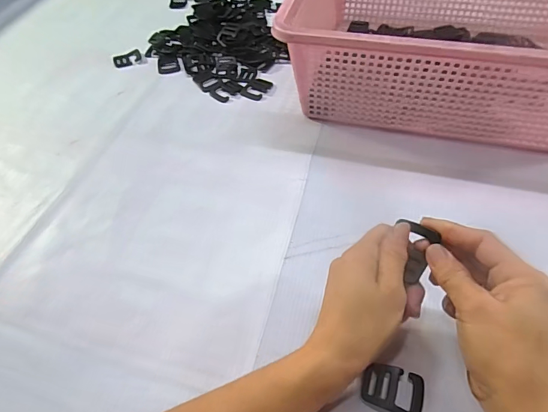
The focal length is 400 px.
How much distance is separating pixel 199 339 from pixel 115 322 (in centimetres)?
7.7

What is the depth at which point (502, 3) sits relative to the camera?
1.884 ft

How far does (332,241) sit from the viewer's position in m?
0.391

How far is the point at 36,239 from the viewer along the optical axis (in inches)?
15.52

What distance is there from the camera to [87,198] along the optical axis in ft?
1.410

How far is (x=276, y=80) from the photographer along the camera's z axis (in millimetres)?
556

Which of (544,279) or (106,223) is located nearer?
(544,279)

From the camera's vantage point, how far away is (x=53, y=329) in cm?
33.6

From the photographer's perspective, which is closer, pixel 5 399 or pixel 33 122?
pixel 5 399

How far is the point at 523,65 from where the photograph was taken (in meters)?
0.368

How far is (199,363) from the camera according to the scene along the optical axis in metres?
0.320

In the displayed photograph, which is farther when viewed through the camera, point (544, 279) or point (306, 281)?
point (306, 281)

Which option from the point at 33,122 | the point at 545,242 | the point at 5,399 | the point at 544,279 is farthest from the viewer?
the point at 33,122

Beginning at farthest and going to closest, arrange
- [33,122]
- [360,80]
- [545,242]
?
1. [33,122]
2. [360,80]
3. [545,242]

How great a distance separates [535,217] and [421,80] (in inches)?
6.81

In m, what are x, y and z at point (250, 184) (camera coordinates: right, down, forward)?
(-0.026, -0.023, 0.436)

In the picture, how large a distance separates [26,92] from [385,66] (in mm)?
496

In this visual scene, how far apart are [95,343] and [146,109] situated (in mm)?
321

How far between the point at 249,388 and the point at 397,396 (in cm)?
12.3

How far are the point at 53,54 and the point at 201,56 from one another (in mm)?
239

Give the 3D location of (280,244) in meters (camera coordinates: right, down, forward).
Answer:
(0.006, 0.037, 0.384)

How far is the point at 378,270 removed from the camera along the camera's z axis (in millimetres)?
279

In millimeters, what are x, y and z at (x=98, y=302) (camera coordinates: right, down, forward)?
(-159, 87, 351)
